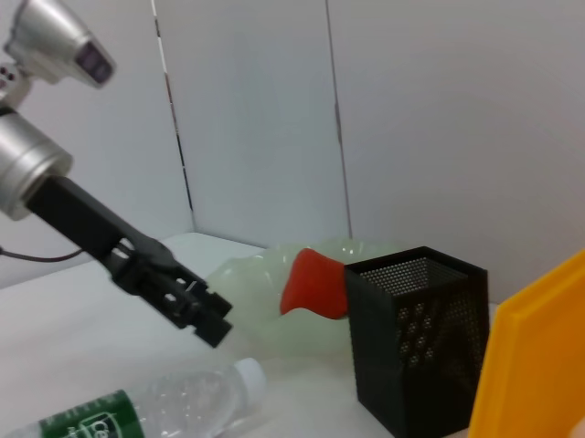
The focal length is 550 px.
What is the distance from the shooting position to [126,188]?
918 mm

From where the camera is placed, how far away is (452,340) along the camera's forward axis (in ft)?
1.187

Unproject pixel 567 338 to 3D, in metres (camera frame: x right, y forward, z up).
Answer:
(0.149, 0.311, -0.066)

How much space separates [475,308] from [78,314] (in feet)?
1.637

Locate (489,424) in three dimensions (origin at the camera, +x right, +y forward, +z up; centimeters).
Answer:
(9.2, 27.1, -9.9)

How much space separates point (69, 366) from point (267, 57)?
433 millimetres

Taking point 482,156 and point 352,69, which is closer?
point 482,156

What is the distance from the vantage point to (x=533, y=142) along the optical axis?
0.479 m

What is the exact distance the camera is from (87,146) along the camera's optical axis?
86.8 cm

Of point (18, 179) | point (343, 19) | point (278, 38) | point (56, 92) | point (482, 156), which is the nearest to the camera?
point (18, 179)

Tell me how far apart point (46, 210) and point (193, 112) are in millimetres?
515

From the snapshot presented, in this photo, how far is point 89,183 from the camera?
87.8 cm

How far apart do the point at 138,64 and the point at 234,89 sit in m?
0.210

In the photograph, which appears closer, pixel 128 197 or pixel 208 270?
pixel 208 270

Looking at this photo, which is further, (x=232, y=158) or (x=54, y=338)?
(x=232, y=158)

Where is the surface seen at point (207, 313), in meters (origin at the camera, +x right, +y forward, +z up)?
(-0.069, 0.424, -0.071)

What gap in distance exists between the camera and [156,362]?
1.736 ft

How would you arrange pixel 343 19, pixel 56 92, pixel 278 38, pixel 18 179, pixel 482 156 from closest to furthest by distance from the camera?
1. pixel 18 179
2. pixel 482 156
3. pixel 343 19
4. pixel 278 38
5. pixel 56 92

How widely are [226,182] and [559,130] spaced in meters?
0.534

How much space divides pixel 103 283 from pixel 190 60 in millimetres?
362

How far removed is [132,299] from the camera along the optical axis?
0.702 meters

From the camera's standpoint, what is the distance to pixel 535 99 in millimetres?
466

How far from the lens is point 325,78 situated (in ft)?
2.115
